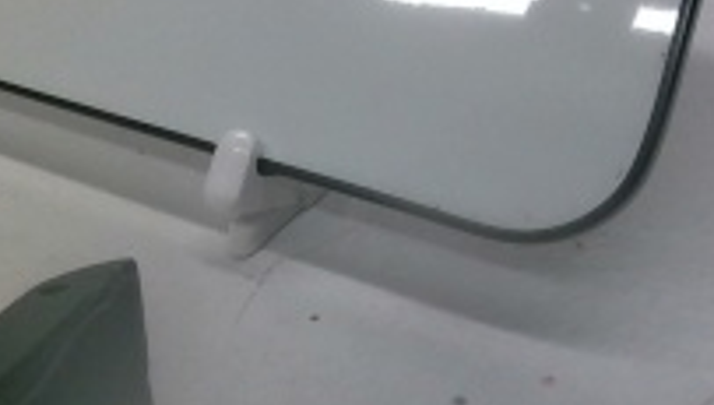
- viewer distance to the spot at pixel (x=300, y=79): 206 mm
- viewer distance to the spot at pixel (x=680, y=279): 194 mm
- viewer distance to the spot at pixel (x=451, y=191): 184 mm
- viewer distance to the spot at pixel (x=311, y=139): 203 mm
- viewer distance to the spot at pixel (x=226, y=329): 198 mm
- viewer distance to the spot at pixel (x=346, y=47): 200 mm
